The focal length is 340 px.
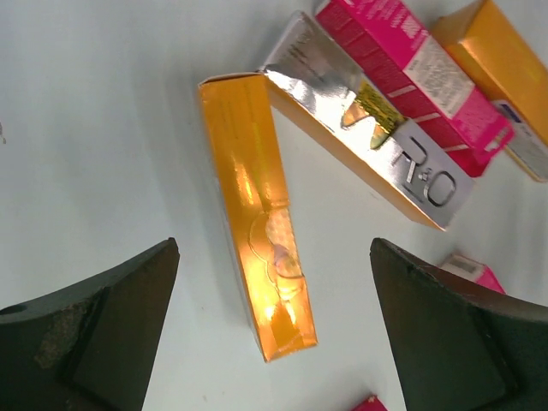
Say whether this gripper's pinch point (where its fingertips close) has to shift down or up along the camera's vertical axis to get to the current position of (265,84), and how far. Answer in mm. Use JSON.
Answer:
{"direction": "up", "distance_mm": 91}

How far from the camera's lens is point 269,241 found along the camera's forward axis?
21.3 cm

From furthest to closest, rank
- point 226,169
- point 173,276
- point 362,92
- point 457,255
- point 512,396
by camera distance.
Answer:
point 457,255, point 362,92, point 226,169, point 173,276, point 512,396

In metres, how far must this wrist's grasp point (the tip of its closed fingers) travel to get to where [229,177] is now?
0.067

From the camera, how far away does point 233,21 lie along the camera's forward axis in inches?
9.04

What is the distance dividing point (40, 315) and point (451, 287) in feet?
0.323

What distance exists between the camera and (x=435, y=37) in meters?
0.255

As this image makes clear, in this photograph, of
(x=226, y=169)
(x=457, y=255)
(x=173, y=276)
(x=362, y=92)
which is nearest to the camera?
(x=173, y=276)

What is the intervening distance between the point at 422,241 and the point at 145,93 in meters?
0.259

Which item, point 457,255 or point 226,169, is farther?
point 457,255

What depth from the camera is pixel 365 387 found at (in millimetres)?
314

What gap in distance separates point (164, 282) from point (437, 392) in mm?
101

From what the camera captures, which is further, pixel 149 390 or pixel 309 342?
pixel 149 390

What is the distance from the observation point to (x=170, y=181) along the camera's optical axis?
23.6 cm

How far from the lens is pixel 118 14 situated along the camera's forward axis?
210mm

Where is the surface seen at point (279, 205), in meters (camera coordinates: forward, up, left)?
(0.211, 0.001, -0.002)

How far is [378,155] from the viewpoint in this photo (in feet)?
0.764

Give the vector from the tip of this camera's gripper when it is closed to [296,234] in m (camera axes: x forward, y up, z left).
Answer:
(0.120, -0.003, -0.018)

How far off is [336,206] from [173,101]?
147 millimetres

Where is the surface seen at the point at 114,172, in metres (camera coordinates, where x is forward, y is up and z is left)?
(0.224, 0.024, 0.110)

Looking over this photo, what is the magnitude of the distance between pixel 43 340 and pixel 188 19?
218 mm

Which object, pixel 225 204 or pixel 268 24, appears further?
pixel 268 24

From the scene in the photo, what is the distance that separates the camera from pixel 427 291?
0.306 feet

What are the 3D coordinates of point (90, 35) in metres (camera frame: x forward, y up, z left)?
(0.208, 0.108, 0.117)

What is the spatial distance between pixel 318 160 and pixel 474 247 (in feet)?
0.611

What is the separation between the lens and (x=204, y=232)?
248mm

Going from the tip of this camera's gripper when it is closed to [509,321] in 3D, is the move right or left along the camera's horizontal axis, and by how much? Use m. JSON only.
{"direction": "right", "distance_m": 0.044}
